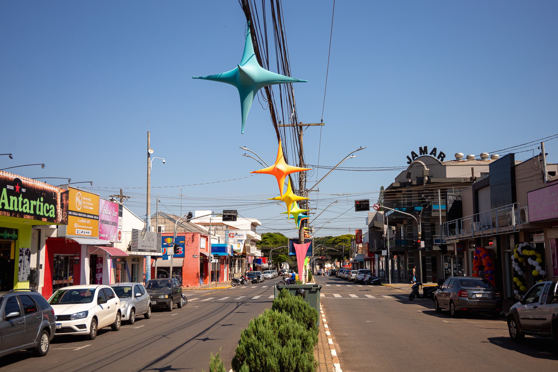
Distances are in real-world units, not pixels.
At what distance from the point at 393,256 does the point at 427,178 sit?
16005mm

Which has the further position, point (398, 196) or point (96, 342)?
point (398, 196)

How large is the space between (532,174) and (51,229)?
24.0 metres

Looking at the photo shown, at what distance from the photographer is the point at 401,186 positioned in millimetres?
58040

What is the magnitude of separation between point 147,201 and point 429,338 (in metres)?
21.8

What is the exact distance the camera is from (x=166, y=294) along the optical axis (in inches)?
940

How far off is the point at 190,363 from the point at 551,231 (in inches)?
724

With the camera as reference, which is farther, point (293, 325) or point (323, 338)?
point (323, 338)

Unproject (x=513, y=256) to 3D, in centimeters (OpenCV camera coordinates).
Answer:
(1218, 366, 2474)

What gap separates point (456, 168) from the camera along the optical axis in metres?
55.2

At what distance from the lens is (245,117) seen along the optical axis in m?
6.51

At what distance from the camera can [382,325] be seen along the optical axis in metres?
16.2

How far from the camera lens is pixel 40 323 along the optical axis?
11359 millimetres

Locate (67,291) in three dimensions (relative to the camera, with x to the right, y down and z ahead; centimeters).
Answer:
(-678, 339, 1531)

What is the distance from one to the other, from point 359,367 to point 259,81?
19.8ft

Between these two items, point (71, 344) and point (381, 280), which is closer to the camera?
point (71, 344)

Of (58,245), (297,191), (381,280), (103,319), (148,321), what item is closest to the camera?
(103,319)

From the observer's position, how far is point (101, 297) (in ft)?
50.7

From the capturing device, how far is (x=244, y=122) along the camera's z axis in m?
6.49

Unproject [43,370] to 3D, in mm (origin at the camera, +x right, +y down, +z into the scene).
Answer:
(-4765, 3740, 9691)

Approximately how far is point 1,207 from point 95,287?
467cm

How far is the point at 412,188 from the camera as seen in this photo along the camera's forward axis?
55.0 metres

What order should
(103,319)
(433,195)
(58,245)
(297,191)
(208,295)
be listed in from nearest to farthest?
(103,319)
(58,245)
(297,191)
(208,295)
(433,195)
